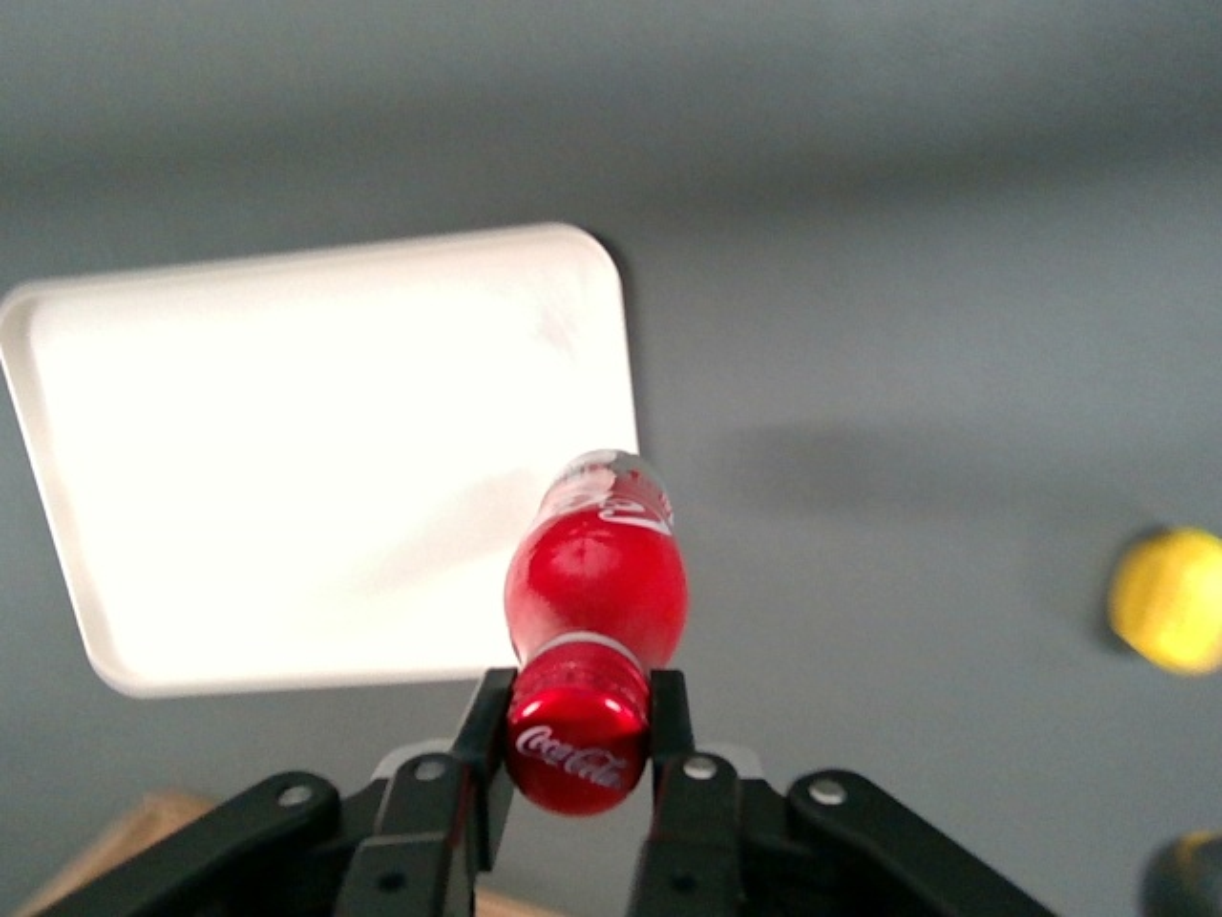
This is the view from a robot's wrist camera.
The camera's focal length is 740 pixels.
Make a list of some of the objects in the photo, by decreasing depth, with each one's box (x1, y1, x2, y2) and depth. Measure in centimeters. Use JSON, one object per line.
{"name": "light wooden object", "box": [13, 791, 563, 917], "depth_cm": 51.4}
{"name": "white tray", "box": [0, 225, 636, 695], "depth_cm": 45.6}
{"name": "yellow ball", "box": [1109, 527, 1222, 674], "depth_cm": 41.3}

